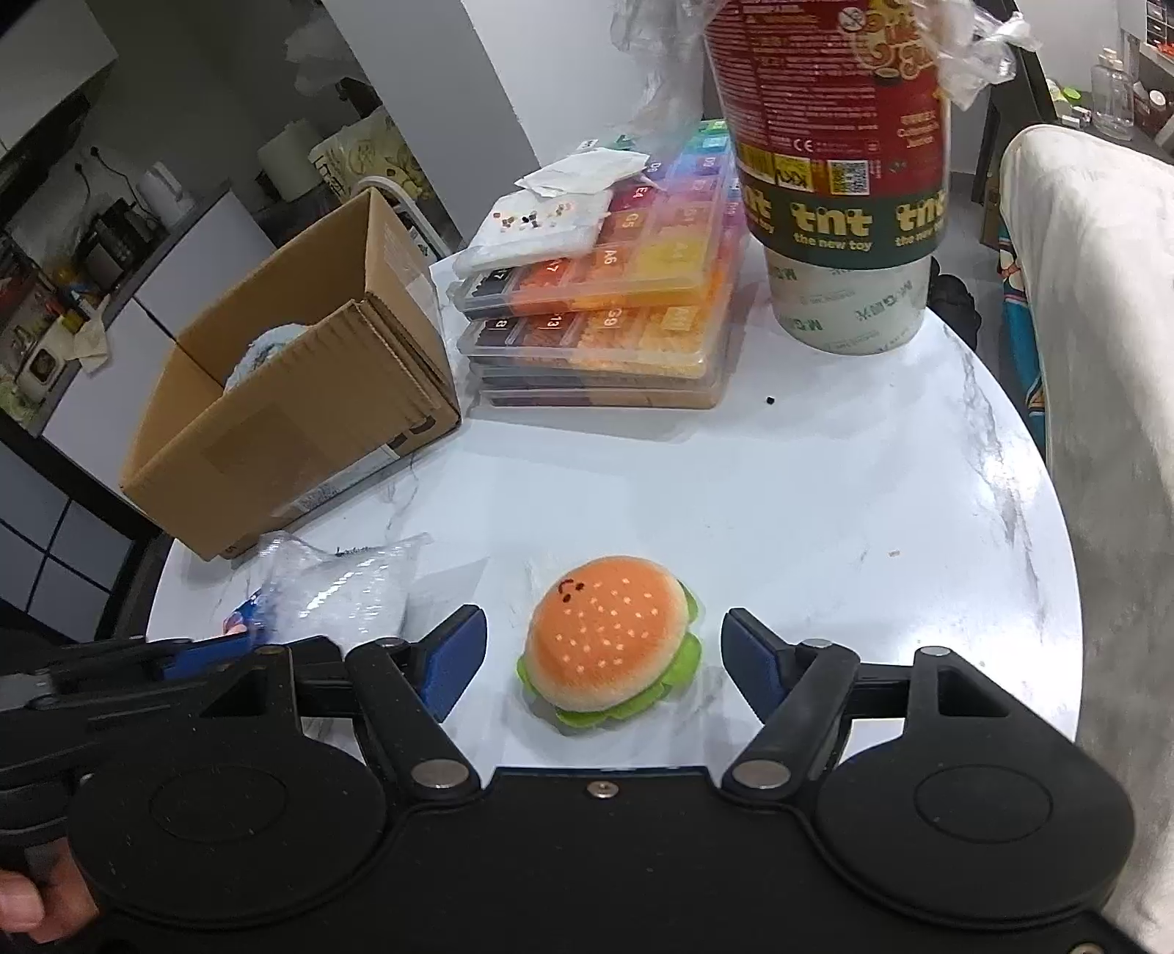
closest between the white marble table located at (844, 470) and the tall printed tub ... the tall printed tub
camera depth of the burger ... 16.9 cm
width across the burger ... 5.9 cm
